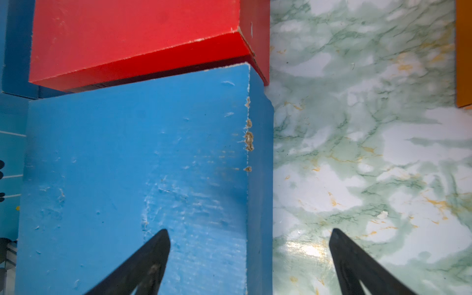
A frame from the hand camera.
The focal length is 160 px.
How much approach distance remains between the fingertips and the red shoebox at 102,43 in m? Format: JSON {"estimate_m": 0.144}
How much approach distance remains between the fingertips and the blue box at 150,156 in m? Format: JSON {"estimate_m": 0.067}
Give the lateral move that would center the gripper on the blue box at 150,156. (Unit: m) Format: JSON Use signs: + is left. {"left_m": 0.088}
The red shoebox at 102,43 — left of the gripper or not? Format: JSON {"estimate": true}
In the picture from the camera on the wrist, what's the up/down difference between the red shoebox at 102,43 and the gripper's direction line in m? Format: JSON Use signs: + is up. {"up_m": 0.100}
